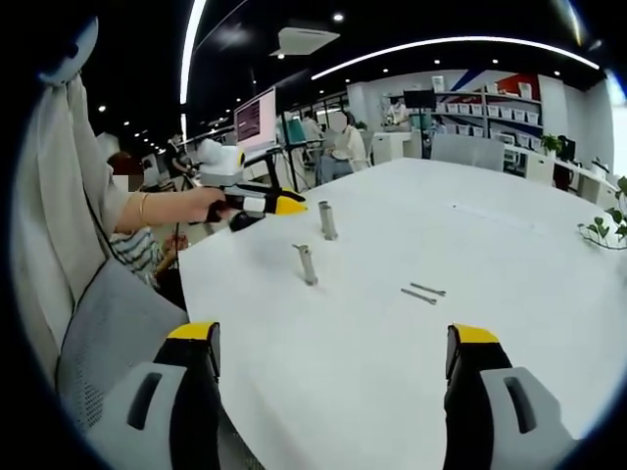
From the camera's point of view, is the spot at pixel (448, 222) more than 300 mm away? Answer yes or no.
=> Yes.
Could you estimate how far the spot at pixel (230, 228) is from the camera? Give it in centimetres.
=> 53.1 cm.
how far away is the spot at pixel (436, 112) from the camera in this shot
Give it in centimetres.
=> 401.4 cm.
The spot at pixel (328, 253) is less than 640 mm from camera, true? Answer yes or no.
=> Yes.
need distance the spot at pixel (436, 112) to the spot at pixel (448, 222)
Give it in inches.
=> 214.3 in.
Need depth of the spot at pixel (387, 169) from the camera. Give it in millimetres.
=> 865 mm.
